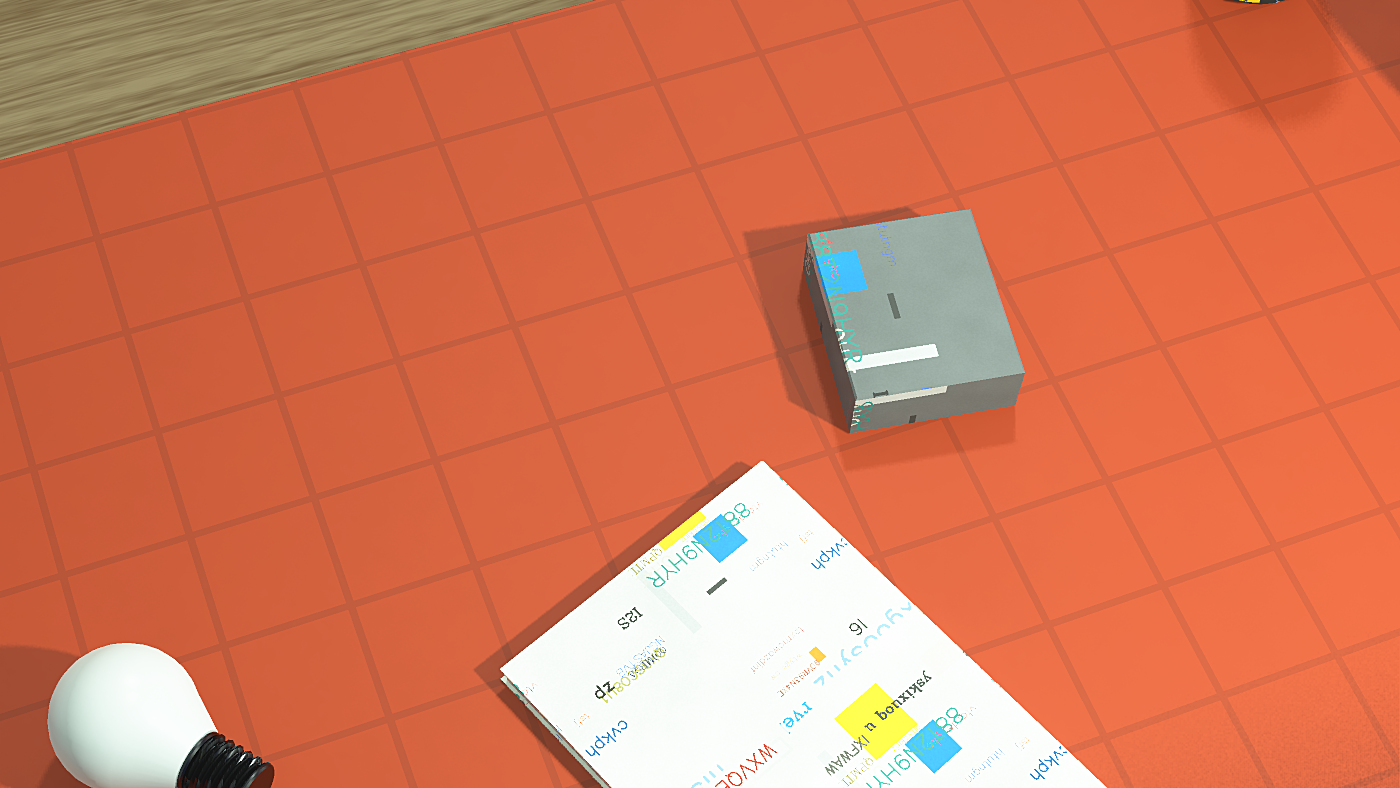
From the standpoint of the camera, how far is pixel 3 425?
0.968 meters

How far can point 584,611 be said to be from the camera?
92.4 centimetres

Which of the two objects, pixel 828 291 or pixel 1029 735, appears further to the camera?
pixel 828 291

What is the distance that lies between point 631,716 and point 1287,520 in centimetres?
28.3

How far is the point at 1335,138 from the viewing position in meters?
1.071

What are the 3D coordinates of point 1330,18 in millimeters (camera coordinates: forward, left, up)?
(1108, -294, 175)

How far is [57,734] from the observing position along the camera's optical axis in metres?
0.856

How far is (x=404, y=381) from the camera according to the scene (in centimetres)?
98.6

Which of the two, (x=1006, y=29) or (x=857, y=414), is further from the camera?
(x=1006, y=29)

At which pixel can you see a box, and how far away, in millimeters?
(911,320), 978 millimeters

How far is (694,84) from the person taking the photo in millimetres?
1073

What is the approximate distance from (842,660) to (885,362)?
0.128 meters

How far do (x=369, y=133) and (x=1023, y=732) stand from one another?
392 millimetres

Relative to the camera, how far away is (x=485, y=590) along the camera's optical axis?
3.076ft

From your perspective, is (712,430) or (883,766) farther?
(712,430)

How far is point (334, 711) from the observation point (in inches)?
35.77

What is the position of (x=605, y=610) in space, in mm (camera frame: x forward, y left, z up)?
(924, 37, -84)

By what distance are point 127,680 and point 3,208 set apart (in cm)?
26.7
